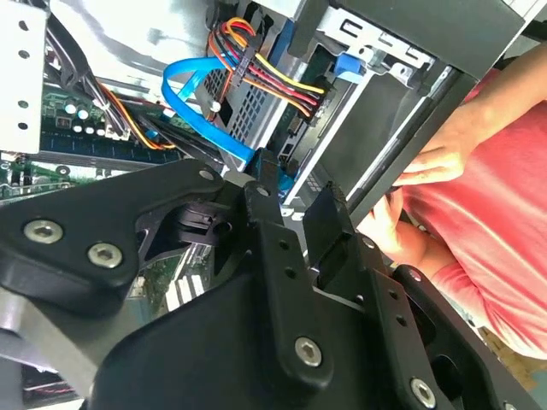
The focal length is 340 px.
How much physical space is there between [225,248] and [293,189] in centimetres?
14.1

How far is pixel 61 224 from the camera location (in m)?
0.07

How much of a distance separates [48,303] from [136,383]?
2.5cm

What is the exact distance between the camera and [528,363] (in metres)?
2.51

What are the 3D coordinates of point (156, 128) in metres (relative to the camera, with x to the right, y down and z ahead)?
(-0.092, -0.060, 0.270)

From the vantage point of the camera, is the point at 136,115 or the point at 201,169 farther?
the point at 136,115

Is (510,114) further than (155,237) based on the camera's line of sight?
Yes

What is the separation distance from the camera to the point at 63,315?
62mm

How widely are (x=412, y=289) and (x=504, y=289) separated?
0.68 meters

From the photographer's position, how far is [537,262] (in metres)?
0.58

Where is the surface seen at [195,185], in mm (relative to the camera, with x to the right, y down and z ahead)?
(-22, -5, 99)

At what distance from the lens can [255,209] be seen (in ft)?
0.34

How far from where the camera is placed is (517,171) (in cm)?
58.9

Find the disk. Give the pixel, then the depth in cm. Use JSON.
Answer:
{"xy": [344, 67], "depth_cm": 18.3}

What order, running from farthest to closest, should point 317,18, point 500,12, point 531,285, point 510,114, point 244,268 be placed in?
point 531,285, point 510,114, point 500,12, point 317,18, point 244,268

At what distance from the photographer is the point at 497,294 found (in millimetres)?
660

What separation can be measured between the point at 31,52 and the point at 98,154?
0.604ft

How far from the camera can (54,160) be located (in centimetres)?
29.1
